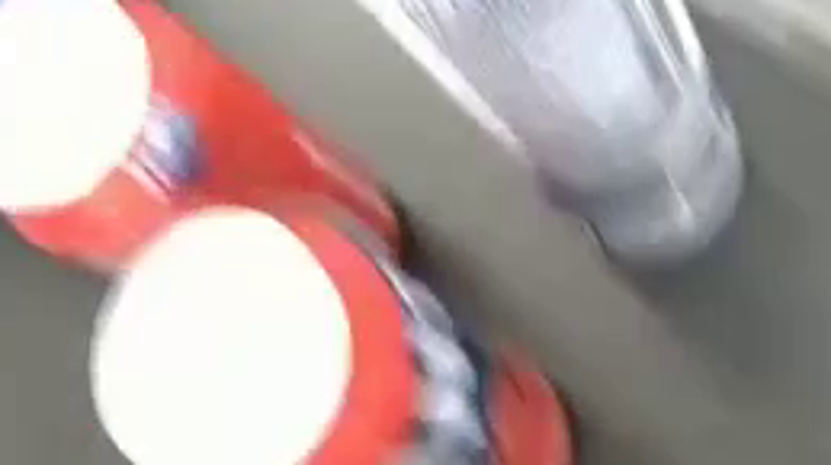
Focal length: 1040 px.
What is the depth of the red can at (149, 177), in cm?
26.1
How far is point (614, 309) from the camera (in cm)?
31.7
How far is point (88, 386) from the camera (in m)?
0.388
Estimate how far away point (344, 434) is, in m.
0.203
